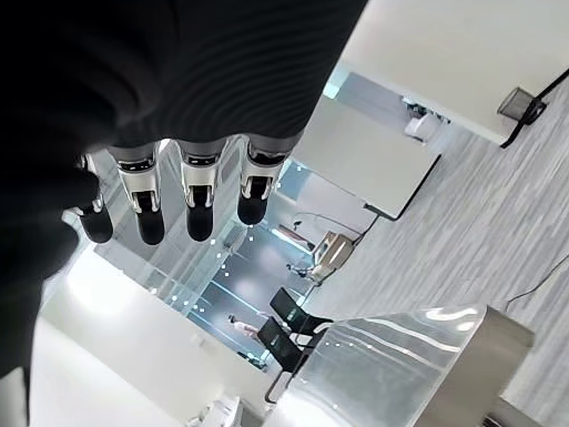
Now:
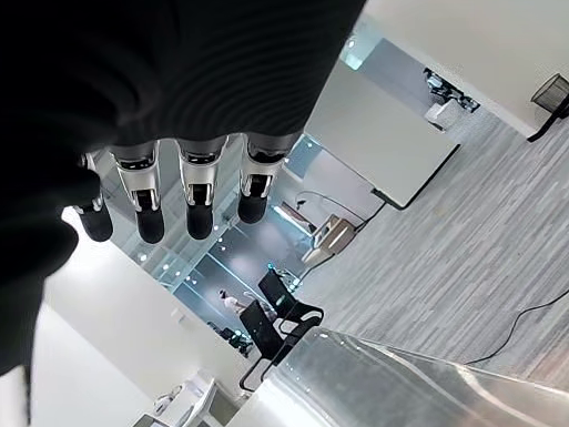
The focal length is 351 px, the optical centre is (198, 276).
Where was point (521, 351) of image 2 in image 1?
hidden
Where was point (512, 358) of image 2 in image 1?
hidden
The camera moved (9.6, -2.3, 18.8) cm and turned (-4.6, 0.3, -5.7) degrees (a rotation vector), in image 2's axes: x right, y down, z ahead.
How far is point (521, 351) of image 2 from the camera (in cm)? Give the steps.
Same point in image 1: hidden, so can't triangulate
Estimated depth ≈ 143.0 cm
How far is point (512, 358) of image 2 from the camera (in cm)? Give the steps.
Same point in image 1: hidden, so can't triangulate
Estimated depth ≈ 144.0 cm
